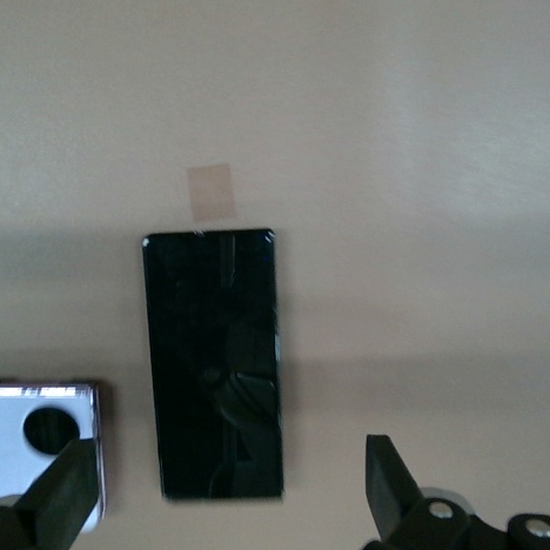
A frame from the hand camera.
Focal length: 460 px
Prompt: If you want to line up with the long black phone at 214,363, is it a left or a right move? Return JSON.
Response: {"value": "left"}

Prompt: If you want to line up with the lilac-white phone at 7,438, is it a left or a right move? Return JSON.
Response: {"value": "left"}

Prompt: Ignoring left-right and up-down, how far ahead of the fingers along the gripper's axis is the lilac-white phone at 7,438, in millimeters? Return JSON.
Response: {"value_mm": 88}

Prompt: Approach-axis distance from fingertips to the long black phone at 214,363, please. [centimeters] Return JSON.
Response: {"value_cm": 8.8}

